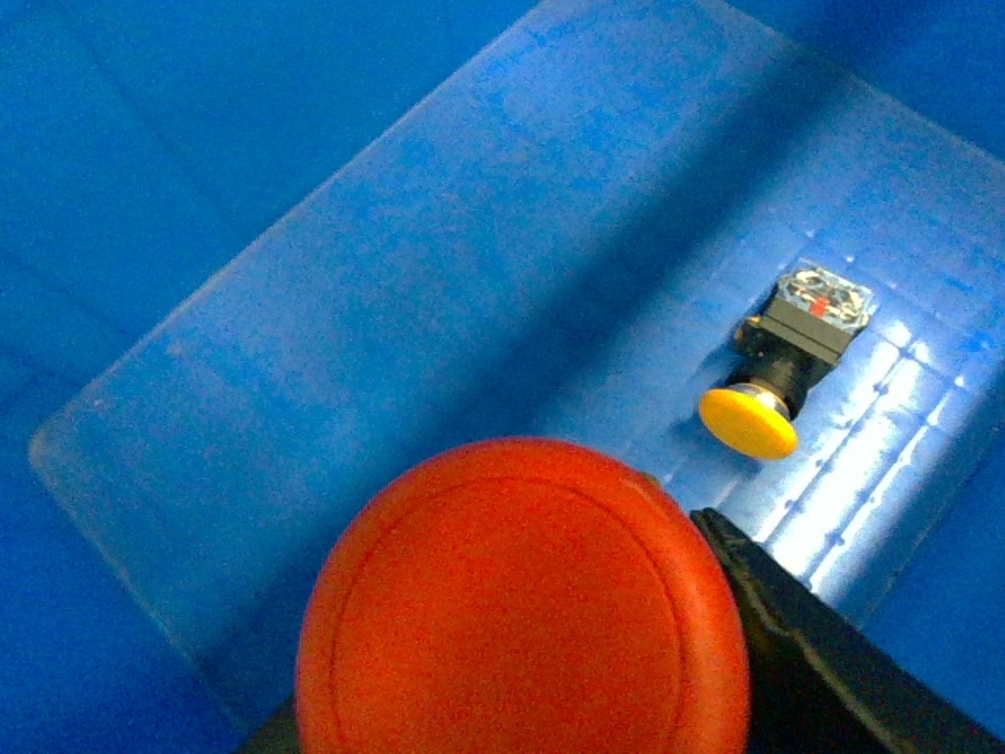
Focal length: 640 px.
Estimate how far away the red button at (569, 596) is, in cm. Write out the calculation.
Actual size ≈ 4.5 cm
Edges: (311, 596), (732, 596)
Size in pixels = 732 - 311 = 421 px
Depth = focal length * actual size / size in pixels = 640 * 4.5 / 421 = 6.8 cm
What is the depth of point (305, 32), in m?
0.24
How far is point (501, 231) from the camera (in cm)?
30.1
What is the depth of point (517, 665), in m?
0.06
